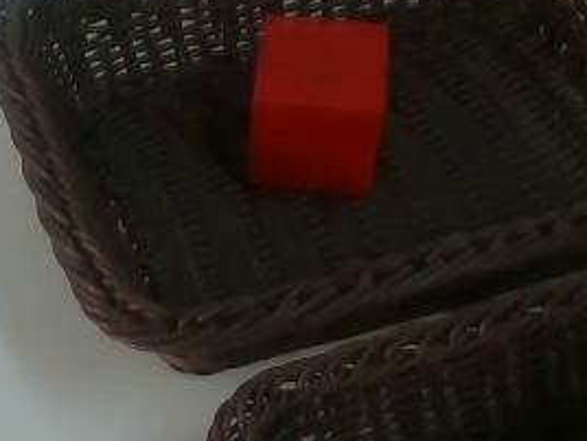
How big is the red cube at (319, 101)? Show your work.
Real span ≈ 6.7 cm
Edges: (313, 190), (325, 20)
Span in pixels = √((325 − 313)² + (190 − 20)²) = 170 px
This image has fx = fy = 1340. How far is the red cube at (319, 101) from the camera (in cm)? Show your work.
Distance from the camera = focal length × real span / span in pixels = 1340 × 6.7 / 170 = 52.8 cm
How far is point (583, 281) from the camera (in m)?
0.47
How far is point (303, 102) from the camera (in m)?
0.51
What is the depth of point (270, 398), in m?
0.44
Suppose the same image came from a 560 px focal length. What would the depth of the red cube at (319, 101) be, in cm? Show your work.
Distance from the camera = focal length × real span / span in pixels = 560 × 6.7 / 170 = 22.1 cm
